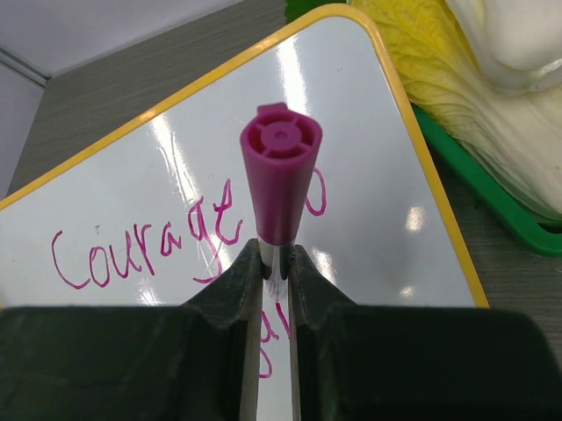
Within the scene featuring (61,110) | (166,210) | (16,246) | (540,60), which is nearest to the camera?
(540,60)

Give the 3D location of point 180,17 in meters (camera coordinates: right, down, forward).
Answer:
(-0.168, -0.317, 0.561)

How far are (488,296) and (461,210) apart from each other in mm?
67

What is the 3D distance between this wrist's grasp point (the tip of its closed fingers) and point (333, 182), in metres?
0.055

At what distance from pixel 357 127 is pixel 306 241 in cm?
6.7

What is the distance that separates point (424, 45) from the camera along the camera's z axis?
22.5 centimetres

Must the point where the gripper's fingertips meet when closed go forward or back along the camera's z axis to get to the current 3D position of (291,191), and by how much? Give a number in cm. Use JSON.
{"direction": "back", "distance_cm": 8.2}

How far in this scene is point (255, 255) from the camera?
0.122 m

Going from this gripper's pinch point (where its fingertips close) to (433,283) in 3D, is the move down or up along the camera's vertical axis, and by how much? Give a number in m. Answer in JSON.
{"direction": "down", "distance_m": 0.020}

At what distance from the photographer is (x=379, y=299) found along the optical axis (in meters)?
0.186

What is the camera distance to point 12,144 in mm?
697

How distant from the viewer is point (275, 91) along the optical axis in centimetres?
18.0

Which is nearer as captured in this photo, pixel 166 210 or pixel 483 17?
pixel 483 17

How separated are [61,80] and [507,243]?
0.796 meters

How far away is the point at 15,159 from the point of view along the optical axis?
0.691 m

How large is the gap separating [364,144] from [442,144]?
0.302ft

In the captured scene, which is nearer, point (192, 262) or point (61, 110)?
point (192, 262)

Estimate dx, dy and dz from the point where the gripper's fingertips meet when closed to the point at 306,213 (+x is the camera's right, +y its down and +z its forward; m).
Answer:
(0.016, -0.016, 0.040)

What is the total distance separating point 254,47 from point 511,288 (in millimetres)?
233

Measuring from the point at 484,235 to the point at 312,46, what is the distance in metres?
0.192

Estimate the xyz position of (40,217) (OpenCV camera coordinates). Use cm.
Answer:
(-17.7, 0.6, 24.9)

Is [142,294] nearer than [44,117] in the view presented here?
Yes

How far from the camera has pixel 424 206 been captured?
0.171 metres

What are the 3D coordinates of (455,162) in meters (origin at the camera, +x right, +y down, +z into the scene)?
(0.114, -0.031, 0.225)

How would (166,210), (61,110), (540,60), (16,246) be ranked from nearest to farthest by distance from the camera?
(540,60), (166,210), (16,246), (61,110)

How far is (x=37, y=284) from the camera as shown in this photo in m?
0.266

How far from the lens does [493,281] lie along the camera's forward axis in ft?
0.807
